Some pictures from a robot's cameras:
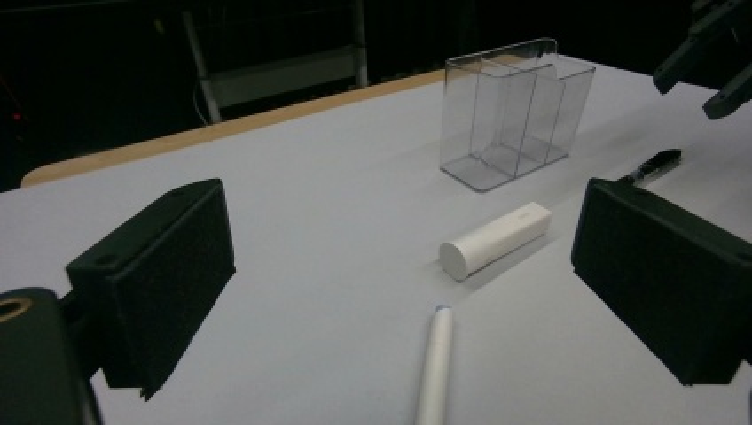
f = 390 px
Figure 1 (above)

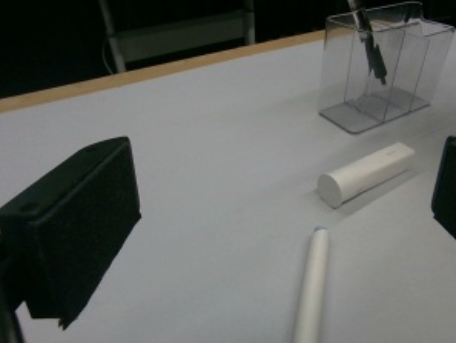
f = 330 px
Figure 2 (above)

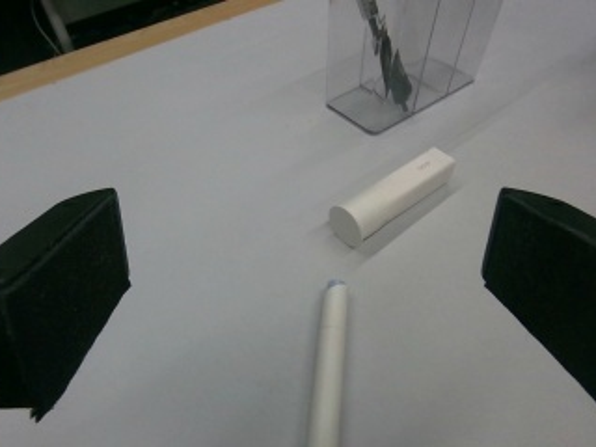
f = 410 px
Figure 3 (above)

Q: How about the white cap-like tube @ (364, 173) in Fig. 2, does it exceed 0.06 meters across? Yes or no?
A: No
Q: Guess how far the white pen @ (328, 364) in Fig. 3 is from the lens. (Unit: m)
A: The white pen @ (328, 364) in Fig. 3 sits about 0.187 meters away.
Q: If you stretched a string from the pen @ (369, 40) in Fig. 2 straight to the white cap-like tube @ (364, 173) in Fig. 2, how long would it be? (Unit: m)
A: Roughly 0.117 meters in a straight line.
